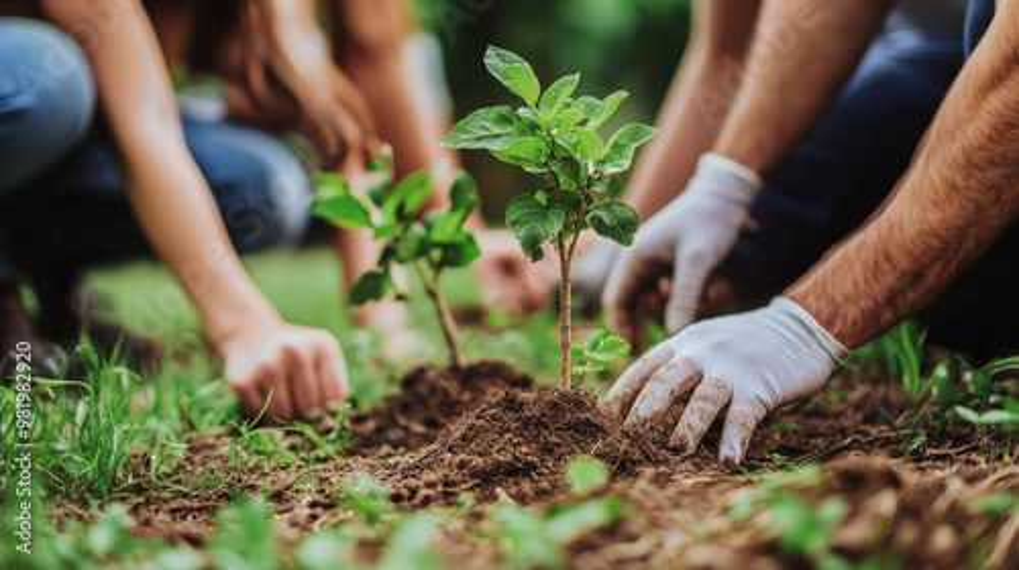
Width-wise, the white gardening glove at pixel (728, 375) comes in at 9.7 cm.
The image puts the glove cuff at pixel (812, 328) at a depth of 91.0 cm.
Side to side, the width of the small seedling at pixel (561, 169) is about 13.0 cm.
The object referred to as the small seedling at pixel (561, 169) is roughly 21.4 cm long.
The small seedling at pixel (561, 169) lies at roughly 81.6 cm from the camera.
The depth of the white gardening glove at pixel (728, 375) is 88.9 cm.
